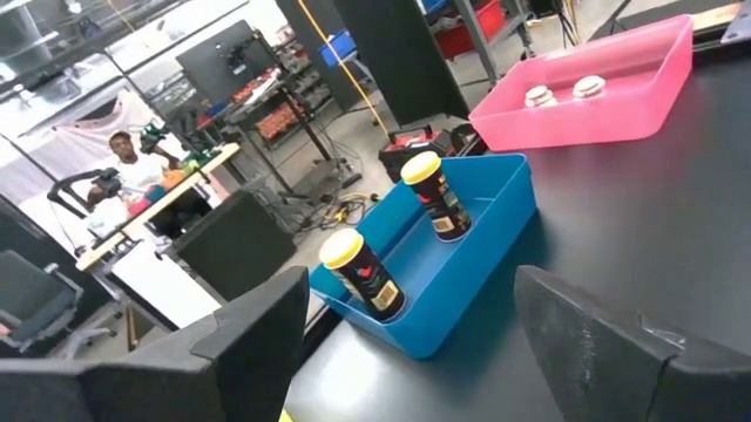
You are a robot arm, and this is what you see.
[request] Along the tool's pointing axis, how far past the tip is the lid at x=343, y=245? Report lengths in centimeters.
[reply] 27.1 centimetres
[request] 20 centimetres forward along the gripper axis — would that still leave it short of the blue bin at x=471, y=256?
[reply] Yes
[request] How far laterally do the gripper fingers have to travel to be aligned with the lid at x=343, y=245? Report lengths in centimeters.
[reply] Left 4.9 centimetres
[request] Need the left-right offset of the blue bin at x=471, y=256 wrt the fingertips. Report lengths in centimeters.
[reply] Right 8.1 centimetres
